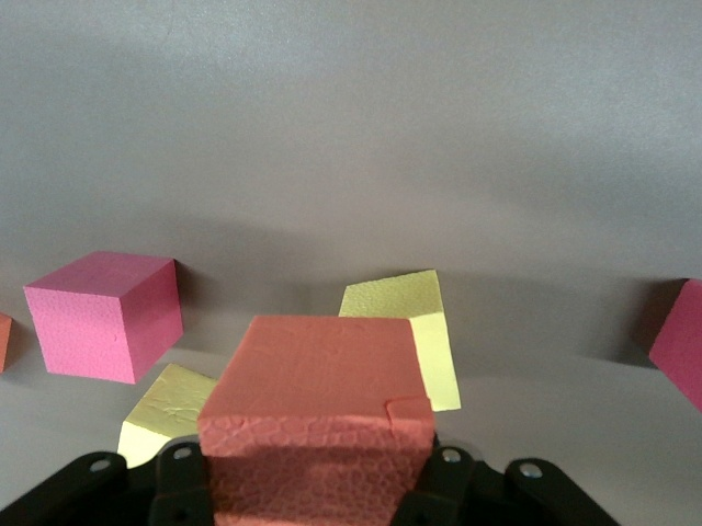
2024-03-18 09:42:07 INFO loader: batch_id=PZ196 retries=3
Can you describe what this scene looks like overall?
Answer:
Several coloured foam-like blocks sit on a plain grey surface, seen from a camera mounted near a gripper. An orange-red block is at the bottom centre between black gripper fingers, with two yellow blocks behind it. Pink blocks are to the left and at the right edge, and a bit of an orange one shows at the left edge.
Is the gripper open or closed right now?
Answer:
The gripper is open, with its fingers apart on either side of a block.
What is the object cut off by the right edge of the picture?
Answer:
It is a pink block, only partly in view.
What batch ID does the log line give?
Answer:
The batch ID is PZ196.
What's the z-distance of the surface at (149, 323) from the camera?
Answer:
0.267 m
